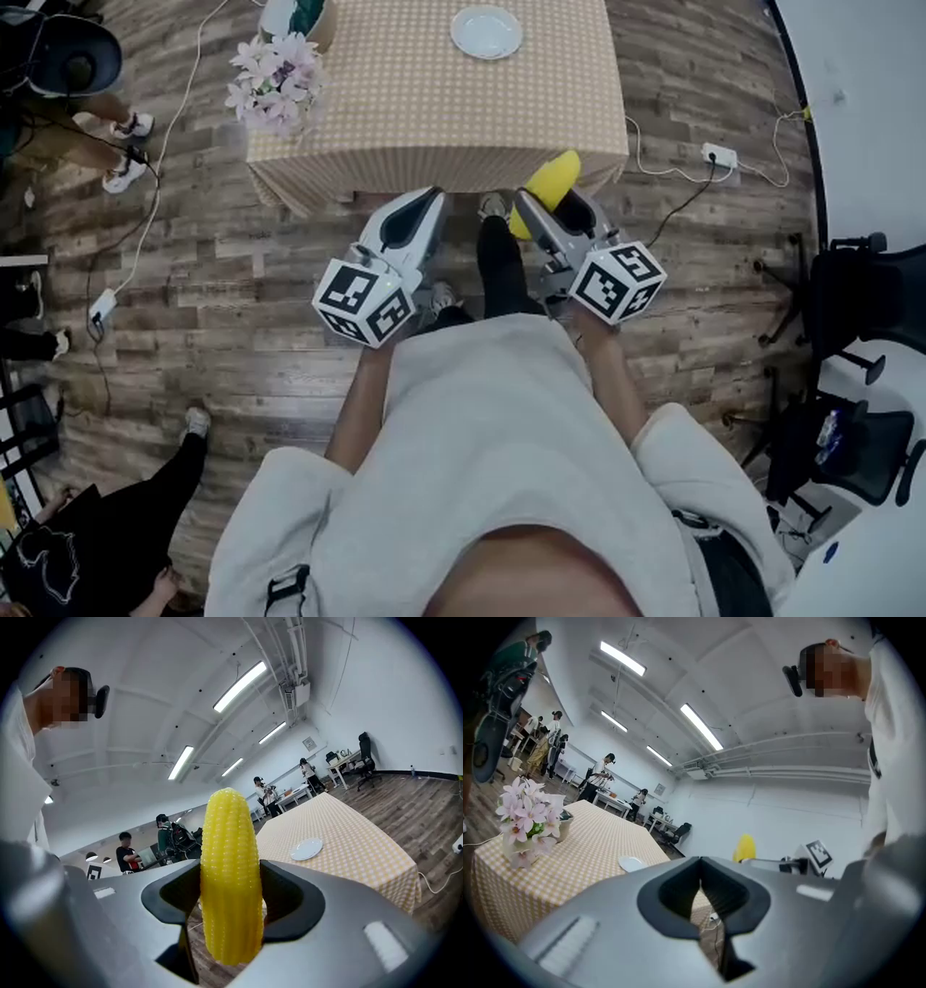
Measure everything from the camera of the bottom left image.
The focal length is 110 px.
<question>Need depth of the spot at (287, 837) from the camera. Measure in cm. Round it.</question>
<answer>65 centimetres</answer>
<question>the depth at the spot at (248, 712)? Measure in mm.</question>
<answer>2790 millimetres</answer>
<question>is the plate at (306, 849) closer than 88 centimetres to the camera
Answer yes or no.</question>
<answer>yes</answer>
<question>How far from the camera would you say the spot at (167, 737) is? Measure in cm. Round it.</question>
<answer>239 centimetres</answer>
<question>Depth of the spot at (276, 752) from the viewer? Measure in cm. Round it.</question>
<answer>464 centimetres</answer>
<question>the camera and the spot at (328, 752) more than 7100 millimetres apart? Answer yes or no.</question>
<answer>no</answer>
